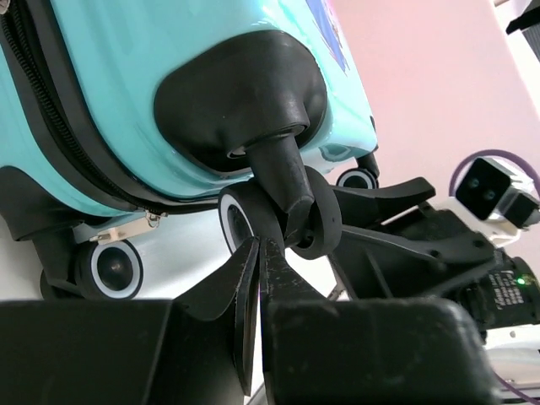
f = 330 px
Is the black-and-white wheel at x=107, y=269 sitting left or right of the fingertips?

left

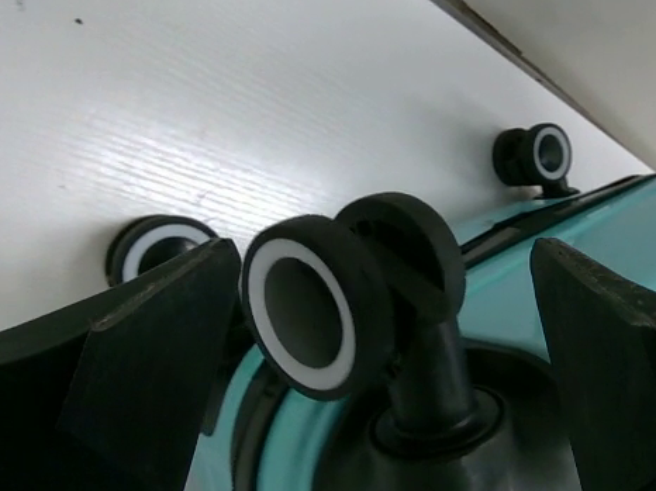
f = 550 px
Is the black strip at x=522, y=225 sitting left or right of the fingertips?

right

